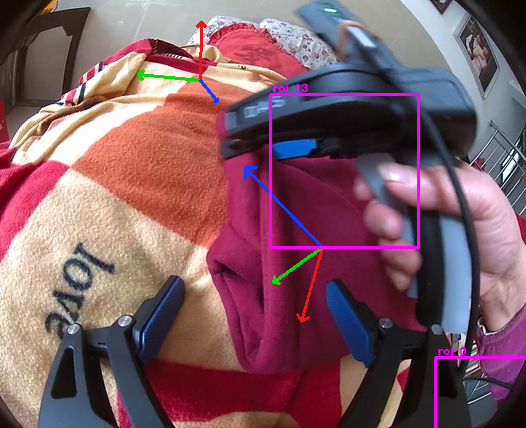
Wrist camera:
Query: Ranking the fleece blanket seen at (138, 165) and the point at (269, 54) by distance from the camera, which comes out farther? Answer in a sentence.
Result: That's the point at (269, 54).
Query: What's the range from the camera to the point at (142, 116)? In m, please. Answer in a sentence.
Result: The camera is 0.143 meters from the point at (142, 116).
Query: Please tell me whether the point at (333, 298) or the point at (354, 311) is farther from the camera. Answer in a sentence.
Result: The point at (333, 298), it's more distant.
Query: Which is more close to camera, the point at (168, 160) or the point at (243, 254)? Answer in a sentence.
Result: The point at (243, 254) is nearer.
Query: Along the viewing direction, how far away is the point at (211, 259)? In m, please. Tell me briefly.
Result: Somewhere near 0.108 meters.
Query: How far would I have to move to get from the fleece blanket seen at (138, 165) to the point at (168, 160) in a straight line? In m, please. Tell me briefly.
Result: 0.024 meters or so.
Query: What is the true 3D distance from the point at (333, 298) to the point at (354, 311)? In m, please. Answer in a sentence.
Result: It comes to 0.020 meters.
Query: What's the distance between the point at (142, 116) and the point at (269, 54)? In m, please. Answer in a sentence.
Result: I'd say 0.648 meters.
